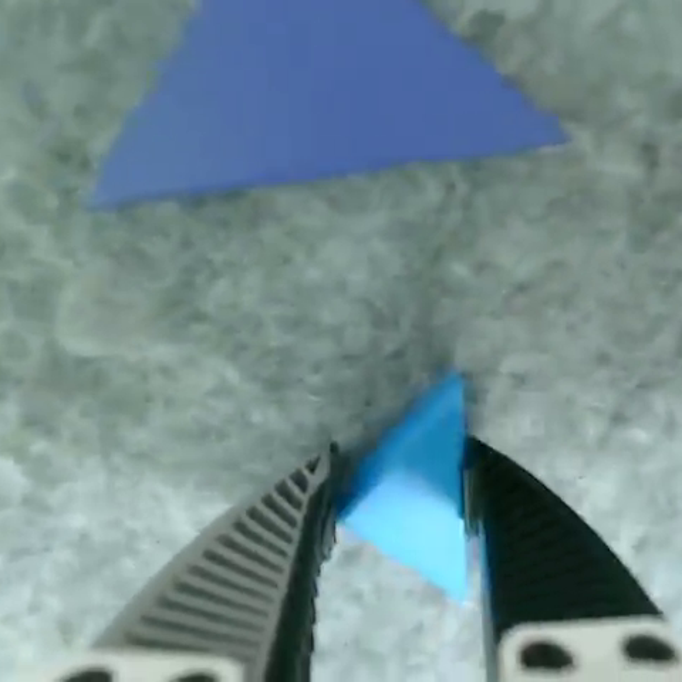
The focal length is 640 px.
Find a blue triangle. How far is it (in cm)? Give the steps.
Pixel: (404, 503)
Endpoints: (351, 488), (462, 487)
Size in pixels = sqrt((462 - 351)^2 + (488 - 487)^2) = 111 px
True size: about 2.0 cm
Distance from the camera = focal length * true size / size in pixels = 640 * 2.0 / 111 = 11.5 cm
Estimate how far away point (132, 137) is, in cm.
8.7
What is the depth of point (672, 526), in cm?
14.1
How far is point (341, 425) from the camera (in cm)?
11.4
